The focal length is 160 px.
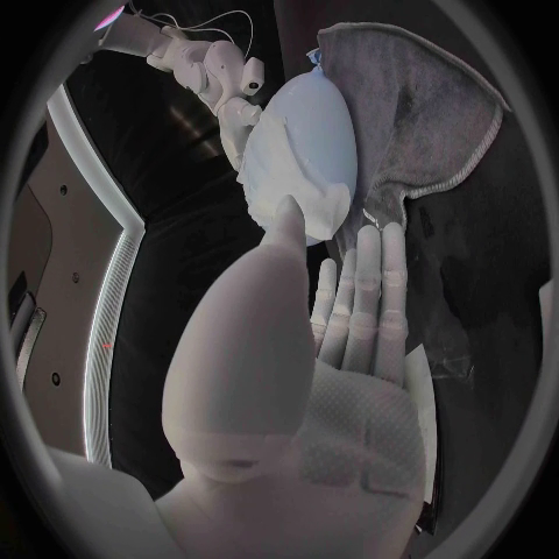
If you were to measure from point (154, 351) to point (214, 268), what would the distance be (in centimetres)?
60.2

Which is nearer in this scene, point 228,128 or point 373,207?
point 373,207

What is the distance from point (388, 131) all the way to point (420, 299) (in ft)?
0.47

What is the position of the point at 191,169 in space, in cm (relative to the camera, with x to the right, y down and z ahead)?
(-74.3, -74.1, 107.0)

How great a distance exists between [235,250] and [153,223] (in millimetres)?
1141

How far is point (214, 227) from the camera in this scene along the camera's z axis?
3.378 ft

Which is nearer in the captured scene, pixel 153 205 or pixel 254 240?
pixel 254 240

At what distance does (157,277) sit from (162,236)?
1.142 feet

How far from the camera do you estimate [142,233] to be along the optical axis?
121.6 cm

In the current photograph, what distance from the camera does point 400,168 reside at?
106mm

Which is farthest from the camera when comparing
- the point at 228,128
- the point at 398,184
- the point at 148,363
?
the point at 148,363

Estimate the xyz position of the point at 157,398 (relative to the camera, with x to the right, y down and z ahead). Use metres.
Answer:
(-0.731, 0.564, 0.664)

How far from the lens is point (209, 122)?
2.817 feet

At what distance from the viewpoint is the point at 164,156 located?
0.93m

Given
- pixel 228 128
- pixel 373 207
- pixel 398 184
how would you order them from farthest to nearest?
pixel 228 128 > pixel 373 207 > pixel 398 184

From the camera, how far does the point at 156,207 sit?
120.9cm

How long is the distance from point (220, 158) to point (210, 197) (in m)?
0.27

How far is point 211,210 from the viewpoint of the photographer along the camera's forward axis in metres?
1.10

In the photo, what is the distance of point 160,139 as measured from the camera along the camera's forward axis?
2.697ft

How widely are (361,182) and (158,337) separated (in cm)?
116.4

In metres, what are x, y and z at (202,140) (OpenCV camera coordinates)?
(-0.601, -0.856, 0.936)

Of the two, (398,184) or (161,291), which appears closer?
(398,184)

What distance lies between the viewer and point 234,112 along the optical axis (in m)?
0.20
